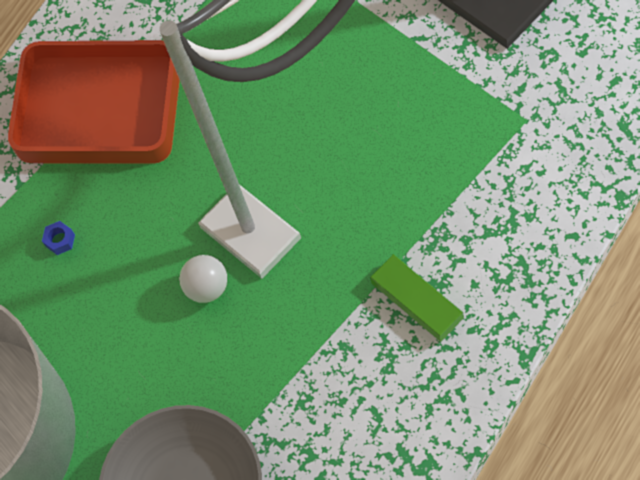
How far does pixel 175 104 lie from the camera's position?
1.54m

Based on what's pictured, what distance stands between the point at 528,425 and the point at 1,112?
2.661ft

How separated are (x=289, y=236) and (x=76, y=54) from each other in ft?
0.99

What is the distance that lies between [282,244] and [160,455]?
220mm

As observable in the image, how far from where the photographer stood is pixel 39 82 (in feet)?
5.17

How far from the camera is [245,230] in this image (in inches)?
57.49

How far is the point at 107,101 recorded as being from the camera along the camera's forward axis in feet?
5.10

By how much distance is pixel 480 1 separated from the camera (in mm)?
1535

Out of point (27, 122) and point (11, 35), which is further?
point (11, 35)

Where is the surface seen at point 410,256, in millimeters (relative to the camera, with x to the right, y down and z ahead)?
(82, 15, 1455)

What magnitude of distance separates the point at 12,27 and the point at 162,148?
3.058ft

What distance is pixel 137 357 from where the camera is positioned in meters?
1.45

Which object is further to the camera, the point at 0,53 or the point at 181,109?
the point at 0,53

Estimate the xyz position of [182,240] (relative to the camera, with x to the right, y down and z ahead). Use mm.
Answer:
(-128, 0, 1488)

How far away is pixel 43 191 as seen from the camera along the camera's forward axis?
5.012 ft

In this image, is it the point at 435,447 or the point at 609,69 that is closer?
the point at 435,447

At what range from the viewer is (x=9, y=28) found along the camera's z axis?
7.741 ft
